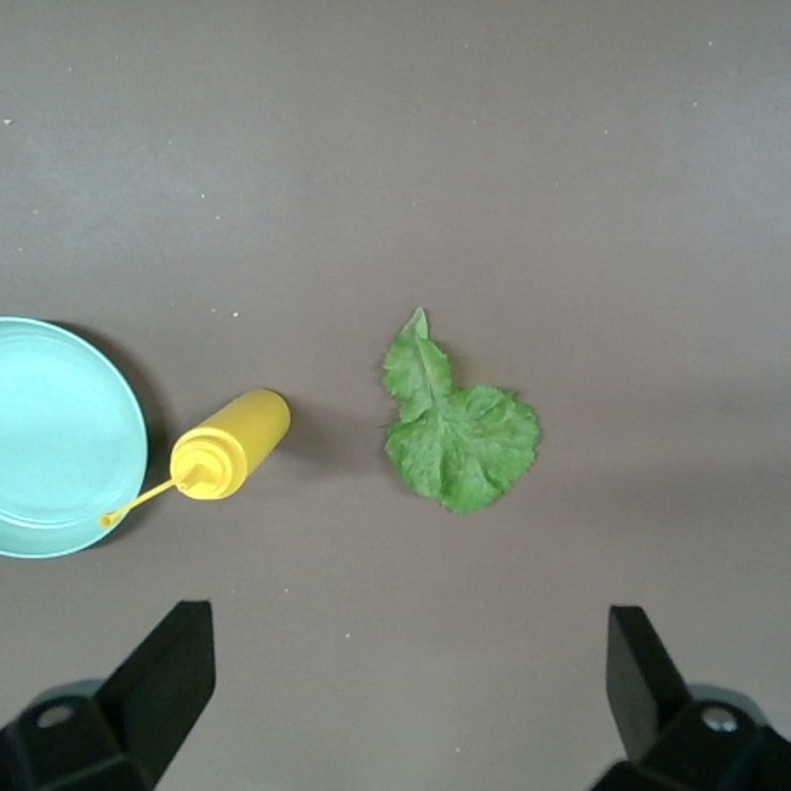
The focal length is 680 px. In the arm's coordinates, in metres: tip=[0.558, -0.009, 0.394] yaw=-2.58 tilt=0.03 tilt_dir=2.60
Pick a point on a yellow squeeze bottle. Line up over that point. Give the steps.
Yellow squeeze bottle: pixel (233, 445)
Going straight down, the gripper lands at: (437, 385)
Error right in the image: about -0.127 m
Error up in the image: about -0.018 m
Image right, in the arm's axes = (cos(yaw), sin(yaw)) = (cos(-2.58), sin(-2.58)) = (-0.846, -0.533)
Image up, in the arm's axes = (-sin(yaw), cos(yaw)) = (0.533, -0.846)
Move = error right * image right + error up * image up = -0.127 * (-0.846, -0.533) + (-0.018) * (0.533, -0.846) = (0.098, 0.083) m
Target = tip + move = (0.558, -0.009) + (0.098, 0.083) = (0.656, 0.074) m
Length of the move = sqrt(0.098^2 + 0.083^2) = 0.128 m
Lined up before the move (within 0.02 m)? 0.128 >= 0.02, so no
